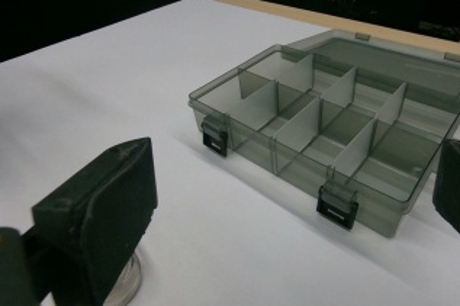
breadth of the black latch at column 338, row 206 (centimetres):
3
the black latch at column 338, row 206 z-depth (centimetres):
21
